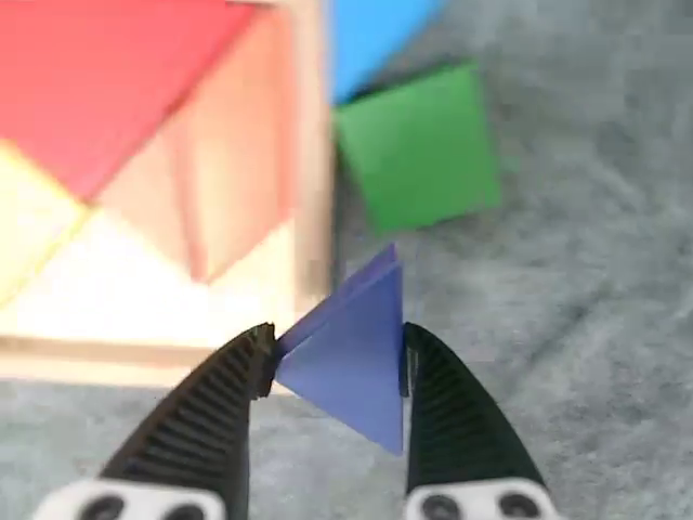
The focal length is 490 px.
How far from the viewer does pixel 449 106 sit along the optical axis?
0.119m

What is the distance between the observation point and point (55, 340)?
16.2 centimetres

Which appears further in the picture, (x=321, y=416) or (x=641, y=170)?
(x=321, y=416)

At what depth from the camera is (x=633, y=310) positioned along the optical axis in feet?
0.498

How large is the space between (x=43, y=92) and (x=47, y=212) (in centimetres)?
3.2

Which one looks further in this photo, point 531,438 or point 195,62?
point 531,438

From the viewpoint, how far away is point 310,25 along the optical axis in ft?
0.367

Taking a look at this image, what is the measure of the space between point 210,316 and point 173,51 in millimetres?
80

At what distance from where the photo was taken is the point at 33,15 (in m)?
0.111

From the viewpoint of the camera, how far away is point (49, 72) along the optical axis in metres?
0.116

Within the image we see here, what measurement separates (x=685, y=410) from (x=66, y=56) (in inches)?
8.44

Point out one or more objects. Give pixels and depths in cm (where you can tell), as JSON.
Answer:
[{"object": "green square", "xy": [420, 147], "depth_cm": 12.4}, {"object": "purple triangle", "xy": [353, 363]}]

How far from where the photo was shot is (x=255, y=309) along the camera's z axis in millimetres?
155

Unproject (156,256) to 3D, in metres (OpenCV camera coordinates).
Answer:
(-0.055, 0.000, 0.148)

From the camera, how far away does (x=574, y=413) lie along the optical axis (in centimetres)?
17.2

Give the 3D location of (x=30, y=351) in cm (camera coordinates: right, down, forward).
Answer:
(-10.0, 3.1, 15.9)

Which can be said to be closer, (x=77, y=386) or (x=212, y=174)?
(x=212, y=174)

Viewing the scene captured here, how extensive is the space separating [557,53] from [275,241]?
0.287 ft
